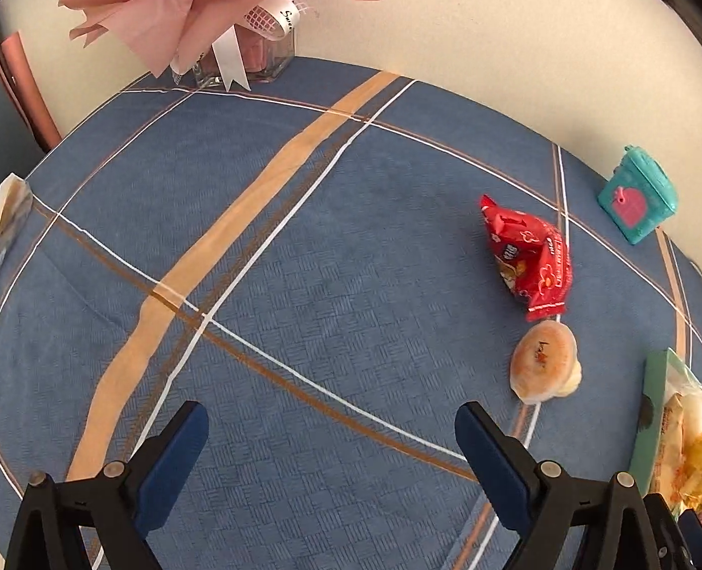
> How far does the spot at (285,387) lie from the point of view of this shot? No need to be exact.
The spot at (285,387) has a depth from the camera of 15 centimeters.
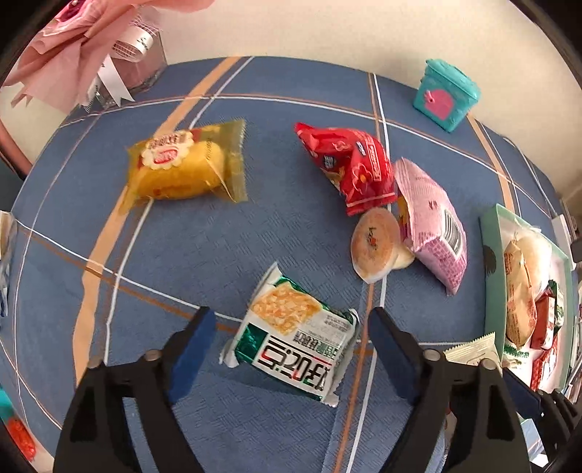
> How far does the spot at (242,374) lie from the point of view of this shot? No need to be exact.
The spot at (242,374) has a depth from the camera of 12 centimeters.
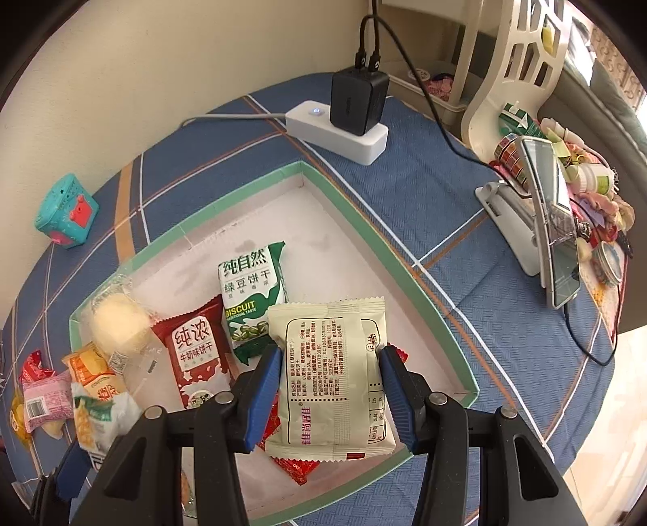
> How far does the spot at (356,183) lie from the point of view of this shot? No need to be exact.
The spot at (356,183) has a depth from the camera of 23 centimeters.
